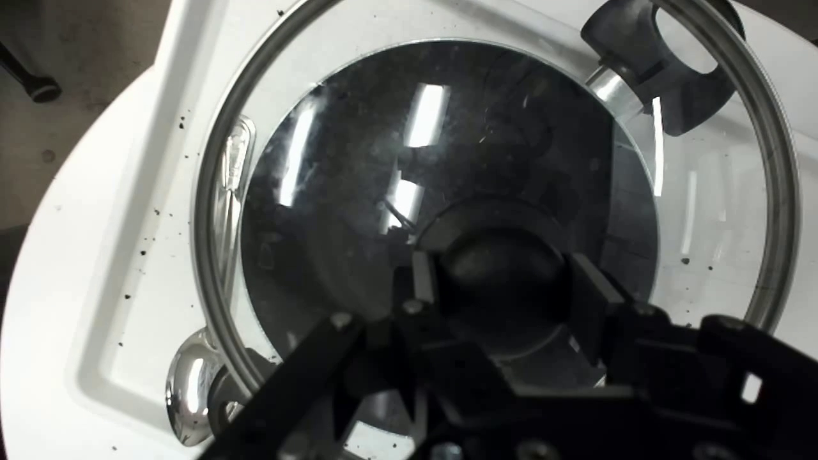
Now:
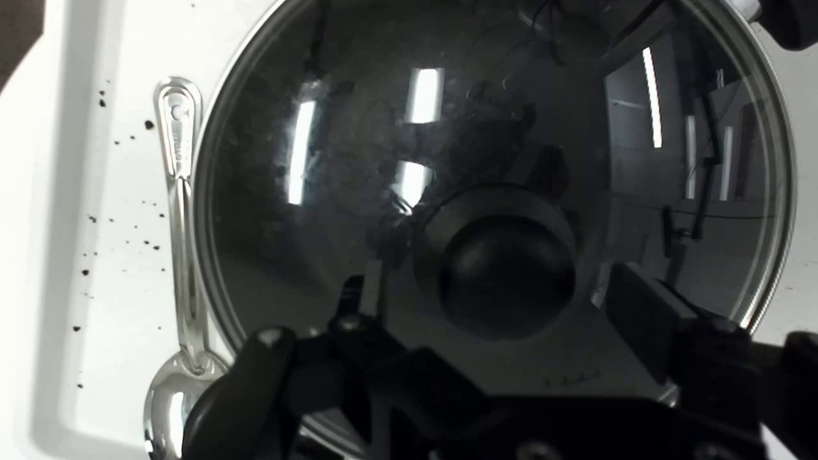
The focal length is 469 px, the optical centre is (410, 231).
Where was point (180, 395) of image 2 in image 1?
[200, 361]
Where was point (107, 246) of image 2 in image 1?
[163, 235]
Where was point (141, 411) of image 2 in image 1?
[167, 369]
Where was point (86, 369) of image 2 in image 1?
[128, 331]
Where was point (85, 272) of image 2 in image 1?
[143, 253]
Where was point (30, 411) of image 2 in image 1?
[80, 357]
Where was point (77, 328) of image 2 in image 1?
[127, 296]
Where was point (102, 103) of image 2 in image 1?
[181, 126]
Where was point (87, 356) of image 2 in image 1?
[131, 321]
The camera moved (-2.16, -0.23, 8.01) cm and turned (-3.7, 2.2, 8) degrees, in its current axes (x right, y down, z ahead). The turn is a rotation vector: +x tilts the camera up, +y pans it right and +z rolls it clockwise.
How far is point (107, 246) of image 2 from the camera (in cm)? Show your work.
Match in image 1: (163, 235)
Lens distortion: small
With the camera's turn undone = (163, 235) rotated by (3.7, -2.2, -8) degrees = (141, 241)
Shift in x = 141 - 107 = 34 px
Pixels from centre = 141 - 410 = -269 px
Depth = (focal length * move right - pixels from centre * move ahead) / shift = (469 * (-2.16) - (-269) * 8.01) / 34 = (-1013.04 - (-2154.69)) / 34 = 1141.65 / 34 = 33.6 cm
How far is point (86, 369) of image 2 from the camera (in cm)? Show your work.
Match in image 1: (128, 331)
Lens distortion: small
With the camera's turn undone = (128, 331) rotated by (3.7, -2.2, -8) degrees = (122, 341)
Shift in x = 122 - 86 = 36 px
Pixels from centre = 122 - 410 = -288 px
Depth = (focal length * move right - pixels from centre * move ahead) / shift = (469 * (-2.16) - (-288) * 8.01) / 36 = (-1013.04 - (-2306.88)) / 36 = 1293.84 / 36 = 35.9 cm
